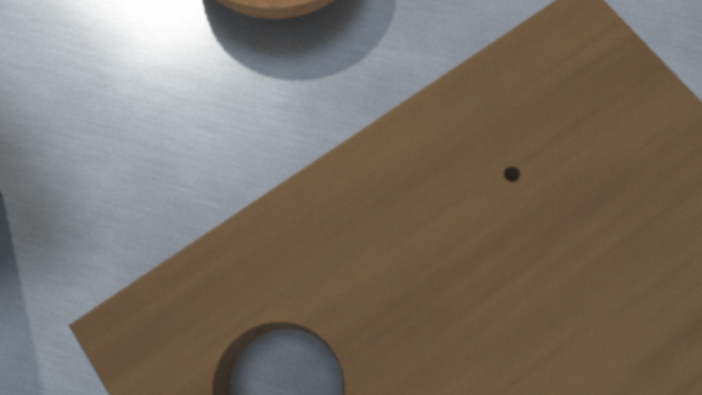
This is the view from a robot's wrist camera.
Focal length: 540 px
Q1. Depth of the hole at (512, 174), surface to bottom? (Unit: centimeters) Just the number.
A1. 0.5

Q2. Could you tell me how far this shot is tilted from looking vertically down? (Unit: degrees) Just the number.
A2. 18

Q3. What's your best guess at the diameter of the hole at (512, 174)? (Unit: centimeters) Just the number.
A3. 0.4

